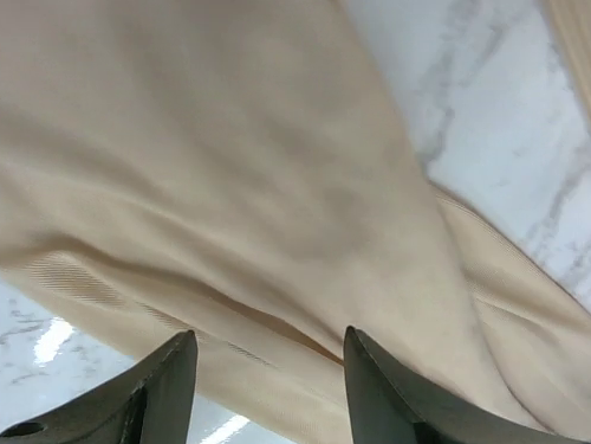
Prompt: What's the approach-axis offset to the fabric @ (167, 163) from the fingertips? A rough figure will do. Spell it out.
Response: Seven centimetres.

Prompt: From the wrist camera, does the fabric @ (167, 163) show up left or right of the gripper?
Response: Left.

